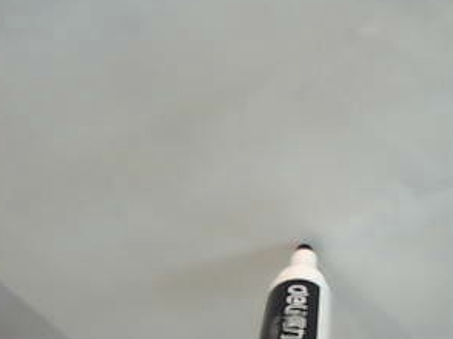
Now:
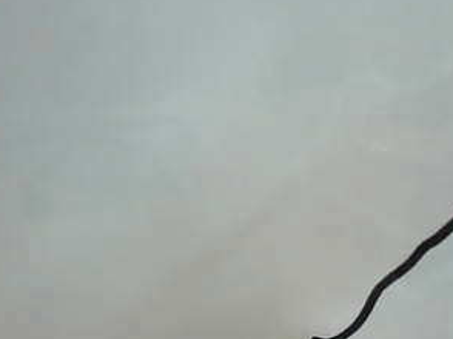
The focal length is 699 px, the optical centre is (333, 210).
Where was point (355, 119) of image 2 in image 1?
[386, 16]
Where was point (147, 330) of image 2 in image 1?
[120, 192]
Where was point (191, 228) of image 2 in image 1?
[184, 98]
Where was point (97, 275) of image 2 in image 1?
[73, 127]
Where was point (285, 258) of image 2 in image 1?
[282, 146]
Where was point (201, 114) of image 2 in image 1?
out of view
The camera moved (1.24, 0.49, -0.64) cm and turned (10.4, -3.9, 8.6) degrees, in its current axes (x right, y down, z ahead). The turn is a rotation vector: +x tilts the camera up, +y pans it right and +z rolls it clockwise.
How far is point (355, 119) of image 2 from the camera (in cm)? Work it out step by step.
In image 1: (386, 16)
Lens distortion: small
With the camera's turn undone = (386, 16) rotated by (-10.4, 3.9, -8.6) degrees = (412, 137)
Shift in x = 412 - 355 = 57 px
Pixels from centre = 412 - 333 = 79 px
Depth = (focal length * move right - pixels from centre * move ahead) / shift = (699 * 1.24 - 79 * (-0.64)) / 57 = (866.76 - (-50.56)) / 57 = 917.32 / 57 = 16.1 cm
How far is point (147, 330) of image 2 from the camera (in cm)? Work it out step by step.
In image 1: (120, 192)
Lens distortion: small
With the camera's turn undone = (120, 192) rotated by (-10.4, 3.9, -8.6) degrees = (177, 347)
Shift in x = 177 - 147 = 30 px
Pixels from centre = 177 - 333 = -156 px
Depth = (focal length * move right - pixels from centre * move ahead) / shift = (699 * 1.24 - (-156) * (-0.64)) / 30 = (866.76 - 99.84) / 30 = 766.92 / 30 = 25.6 cm
